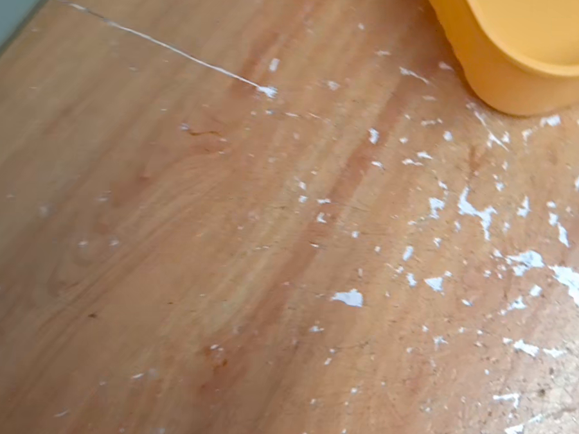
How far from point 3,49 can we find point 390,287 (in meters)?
0.29

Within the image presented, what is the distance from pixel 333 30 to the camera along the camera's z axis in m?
0.31

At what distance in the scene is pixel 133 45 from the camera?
1.060ft

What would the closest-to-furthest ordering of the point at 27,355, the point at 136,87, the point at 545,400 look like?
the point at 545,400 → the point at 27,355 → the point at 136,87

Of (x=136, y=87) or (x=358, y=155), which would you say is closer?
(x=358, y=155)

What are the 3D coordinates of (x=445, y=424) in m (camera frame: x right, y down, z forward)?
(0.086, 0.107, 0.224)

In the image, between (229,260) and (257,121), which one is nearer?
(229,260)

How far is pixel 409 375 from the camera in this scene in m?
0.23

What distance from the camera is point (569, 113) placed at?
0.27 m

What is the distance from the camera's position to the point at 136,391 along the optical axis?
0.830 ft

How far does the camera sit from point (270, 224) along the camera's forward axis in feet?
0.89

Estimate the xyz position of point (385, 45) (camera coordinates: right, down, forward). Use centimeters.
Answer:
(6.9, -11.4, 30.0)

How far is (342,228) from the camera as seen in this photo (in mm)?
265

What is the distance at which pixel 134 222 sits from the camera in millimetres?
283

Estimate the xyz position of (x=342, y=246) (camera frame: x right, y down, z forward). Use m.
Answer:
(0.034, 0.016, 0.261)

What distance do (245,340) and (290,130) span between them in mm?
127

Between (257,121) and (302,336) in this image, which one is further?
(257,121)

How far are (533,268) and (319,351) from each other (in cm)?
13.7

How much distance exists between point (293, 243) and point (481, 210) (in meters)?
0.12

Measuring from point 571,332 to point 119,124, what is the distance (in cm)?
30.6

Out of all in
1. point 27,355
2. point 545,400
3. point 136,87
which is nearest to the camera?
point 545,400

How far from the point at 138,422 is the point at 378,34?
27.1cm

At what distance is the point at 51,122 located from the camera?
0.31 metres
